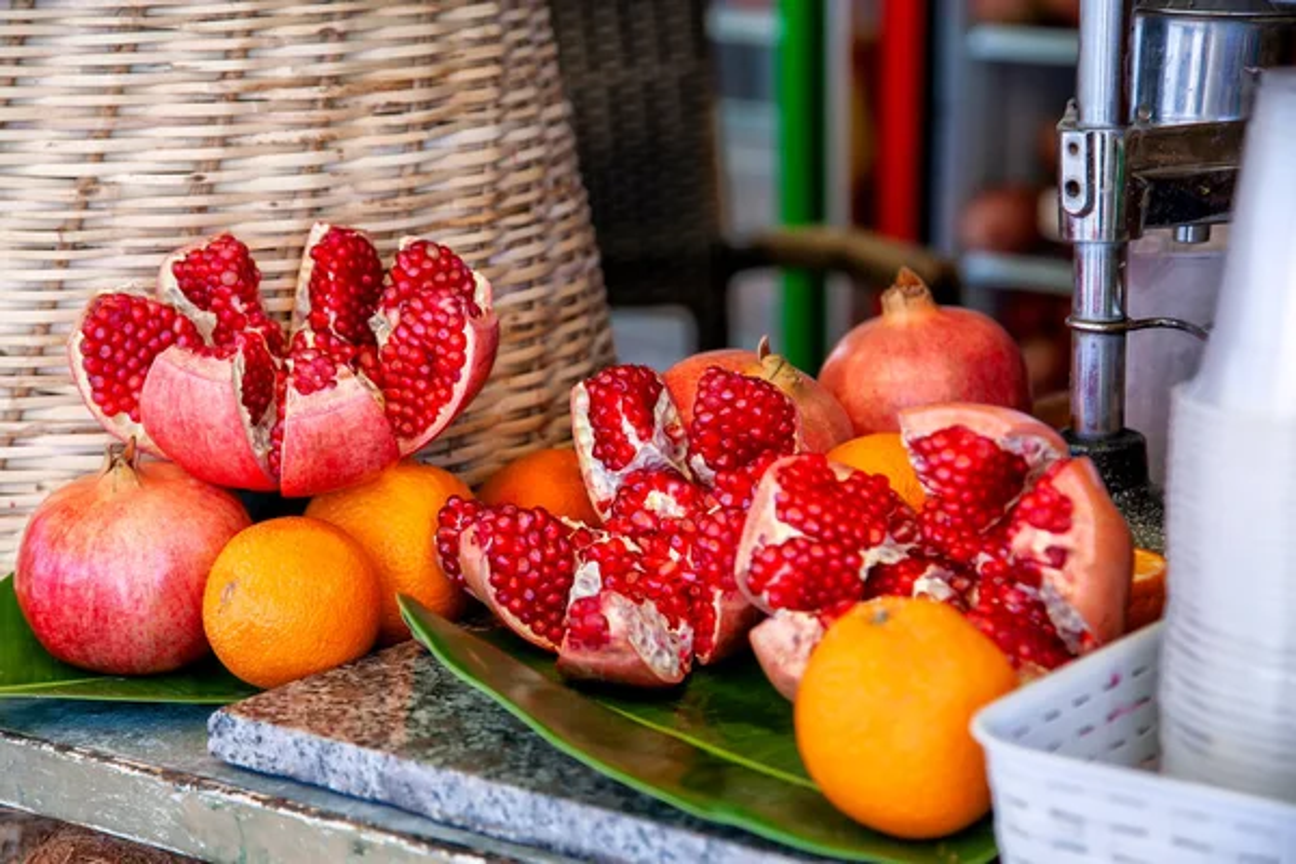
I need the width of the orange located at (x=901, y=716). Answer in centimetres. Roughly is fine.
~8 cm.
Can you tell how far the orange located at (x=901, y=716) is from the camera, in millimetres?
~920 mm.
